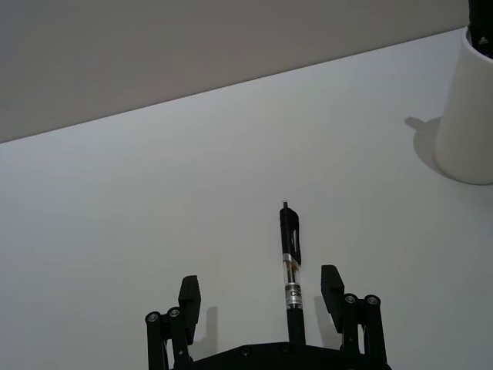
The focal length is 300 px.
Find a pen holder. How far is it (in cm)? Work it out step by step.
Pixel: (464, 136)
Opposite edges: (463, 32), (463, 181)
Size in pixels = 181 − 32 = 149 px
True size ≈ 11.8 cm
Depth = focal length × true size / size in pixels = 300 × 11.8 / 149 = 23.8 cm
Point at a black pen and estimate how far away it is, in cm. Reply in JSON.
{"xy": [290, 221], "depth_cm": 24.6}
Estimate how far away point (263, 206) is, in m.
0.273
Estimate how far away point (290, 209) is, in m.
0.254
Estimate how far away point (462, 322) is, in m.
0.192
